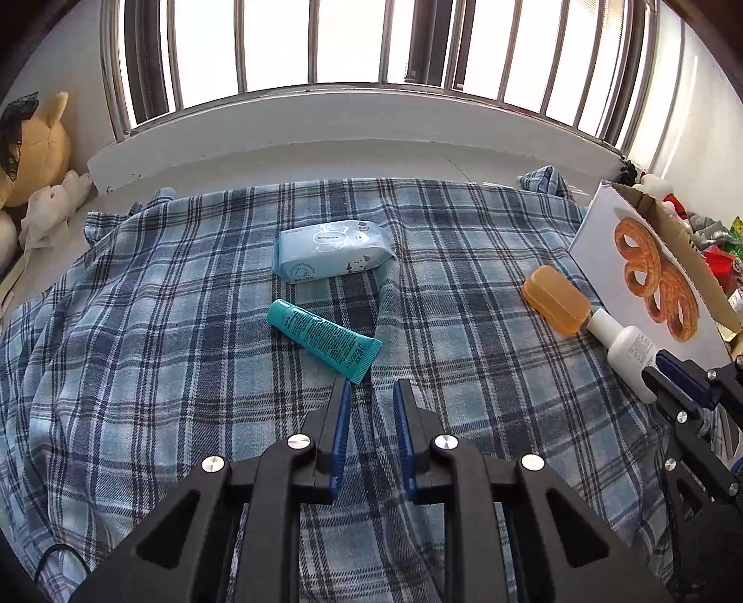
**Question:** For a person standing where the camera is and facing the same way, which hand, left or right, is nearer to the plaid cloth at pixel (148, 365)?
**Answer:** Left

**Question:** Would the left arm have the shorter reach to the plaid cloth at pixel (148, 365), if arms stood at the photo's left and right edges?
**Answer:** Yes

